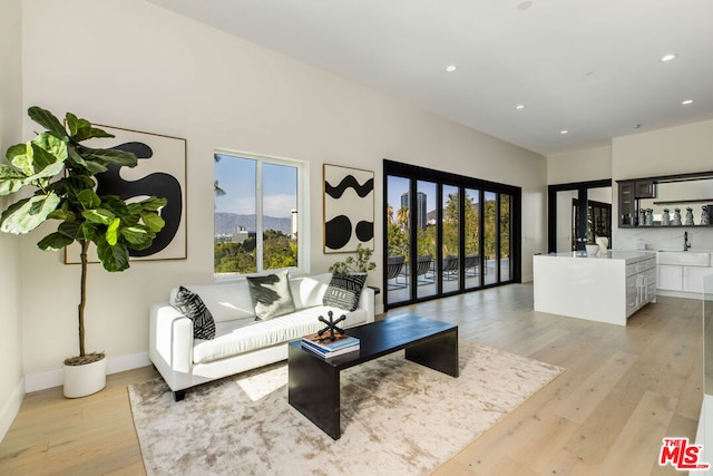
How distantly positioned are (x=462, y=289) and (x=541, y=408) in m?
4.60

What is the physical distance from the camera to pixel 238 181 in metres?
4.06

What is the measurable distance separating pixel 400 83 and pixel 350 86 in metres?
0.73

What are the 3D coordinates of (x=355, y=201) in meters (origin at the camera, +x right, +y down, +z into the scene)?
(-0.01, -0.54, 4.98)

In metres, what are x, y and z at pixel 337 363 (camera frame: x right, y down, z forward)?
(-0.12, 0.80, 2.16)

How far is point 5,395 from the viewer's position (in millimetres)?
2264

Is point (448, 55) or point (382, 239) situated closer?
point (448, 55)

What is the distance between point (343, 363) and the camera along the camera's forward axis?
7.14 ft

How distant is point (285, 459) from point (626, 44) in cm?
524

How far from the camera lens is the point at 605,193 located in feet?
28.9

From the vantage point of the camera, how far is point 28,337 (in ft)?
8.98

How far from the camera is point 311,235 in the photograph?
4.49 meters

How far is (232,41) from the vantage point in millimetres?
3793

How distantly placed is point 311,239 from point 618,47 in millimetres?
4277

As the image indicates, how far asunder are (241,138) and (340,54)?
62.5 inches

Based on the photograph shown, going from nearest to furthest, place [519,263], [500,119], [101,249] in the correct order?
1. [101,249]
2. [500,119]
3. [519,263]

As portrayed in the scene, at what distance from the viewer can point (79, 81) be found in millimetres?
2959

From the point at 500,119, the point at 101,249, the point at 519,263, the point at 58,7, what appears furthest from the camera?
the point at 519,263

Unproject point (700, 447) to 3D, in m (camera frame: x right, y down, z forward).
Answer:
(1.85, 1.13, 1.82)

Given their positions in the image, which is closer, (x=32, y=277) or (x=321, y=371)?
(x=321, y=371)

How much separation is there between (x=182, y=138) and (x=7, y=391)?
2425 mm

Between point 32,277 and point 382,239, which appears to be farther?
point 382,239

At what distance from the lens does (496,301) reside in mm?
6180
